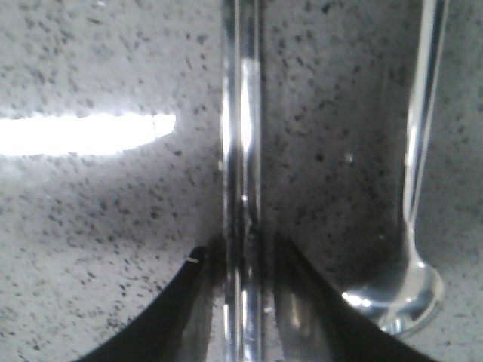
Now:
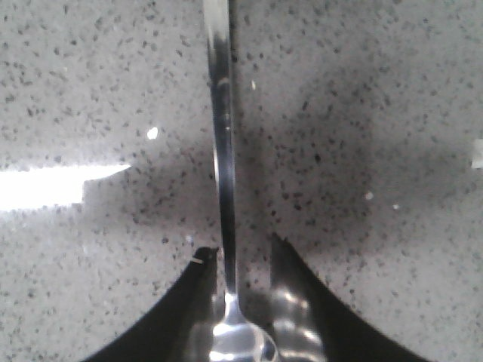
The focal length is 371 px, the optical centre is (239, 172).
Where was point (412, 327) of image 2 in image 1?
out of view
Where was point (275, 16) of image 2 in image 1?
out of view
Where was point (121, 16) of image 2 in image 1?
out of view
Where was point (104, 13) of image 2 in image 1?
out of view
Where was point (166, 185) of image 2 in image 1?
[334, 84]
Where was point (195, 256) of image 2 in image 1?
on the gripper
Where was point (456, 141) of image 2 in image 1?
out of view
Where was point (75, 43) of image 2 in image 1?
out of view
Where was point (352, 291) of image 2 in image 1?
out of view
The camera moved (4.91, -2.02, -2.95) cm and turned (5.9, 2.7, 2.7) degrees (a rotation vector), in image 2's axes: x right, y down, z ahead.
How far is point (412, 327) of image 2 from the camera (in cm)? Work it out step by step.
Match in image 1: out of view, so can't triangulate
Depth ~ 16.8 cm
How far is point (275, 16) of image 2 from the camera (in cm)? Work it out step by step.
Match in image 1: out of view, so can't triangulate
Depth ~ 13.1 cm
